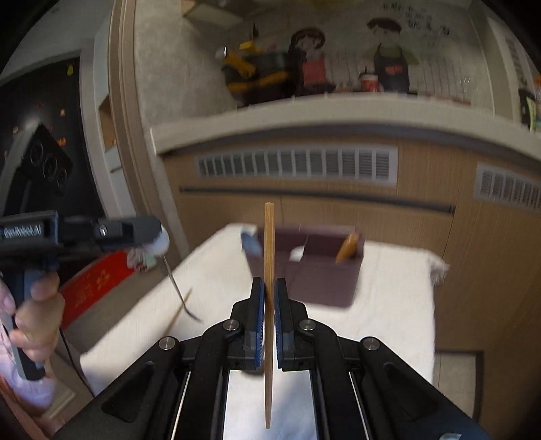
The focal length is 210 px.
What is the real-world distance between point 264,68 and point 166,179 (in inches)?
22.09

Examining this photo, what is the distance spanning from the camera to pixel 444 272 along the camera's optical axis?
377mm

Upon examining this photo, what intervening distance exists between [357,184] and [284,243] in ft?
0.696

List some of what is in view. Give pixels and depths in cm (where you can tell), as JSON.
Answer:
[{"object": "thin metal utensil", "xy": [175, 285]}, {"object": "maroon organizer box", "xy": [325, 278], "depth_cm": 29.3}, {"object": "pale counter", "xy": [321, 112], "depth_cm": 36.3}, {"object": "single wooden chopstick", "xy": [268, 257], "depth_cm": 11.3}]

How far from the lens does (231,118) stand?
0.467m

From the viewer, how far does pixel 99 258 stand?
1620 mm

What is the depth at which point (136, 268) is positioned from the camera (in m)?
1.400

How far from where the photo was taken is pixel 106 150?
136.7 centimetres

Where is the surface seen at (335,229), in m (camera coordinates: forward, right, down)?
(0.341, 0.111, -0.001)

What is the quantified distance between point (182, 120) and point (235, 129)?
0.458 m

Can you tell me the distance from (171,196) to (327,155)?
0.647 metres

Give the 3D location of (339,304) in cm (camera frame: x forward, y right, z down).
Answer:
(31.1, 11.4, 12.1)

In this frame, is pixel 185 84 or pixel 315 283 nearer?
pixel 315 283

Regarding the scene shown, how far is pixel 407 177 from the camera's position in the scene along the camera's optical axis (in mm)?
355

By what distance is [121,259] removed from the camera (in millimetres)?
1561

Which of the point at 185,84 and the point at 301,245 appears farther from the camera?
the point at 185,84

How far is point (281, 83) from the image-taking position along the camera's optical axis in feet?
1.888

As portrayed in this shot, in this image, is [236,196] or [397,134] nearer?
[397,134]
